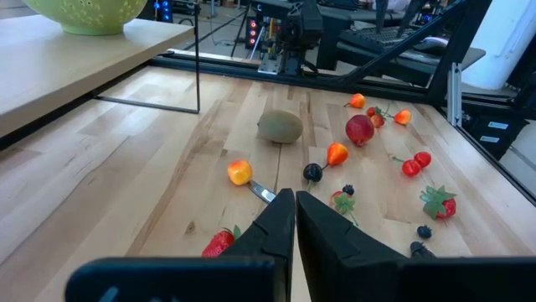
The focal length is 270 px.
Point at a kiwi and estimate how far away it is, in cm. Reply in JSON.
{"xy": [280, 125], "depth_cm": 42.1}
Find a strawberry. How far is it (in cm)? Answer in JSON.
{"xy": [440, 205], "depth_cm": 32.5}
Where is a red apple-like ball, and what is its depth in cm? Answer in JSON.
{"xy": [360, 127], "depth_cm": 44.8}
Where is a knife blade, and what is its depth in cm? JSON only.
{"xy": [265, 194], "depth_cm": 33.2}
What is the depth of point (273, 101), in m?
0.584
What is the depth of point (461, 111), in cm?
61.8
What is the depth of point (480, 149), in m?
0.507
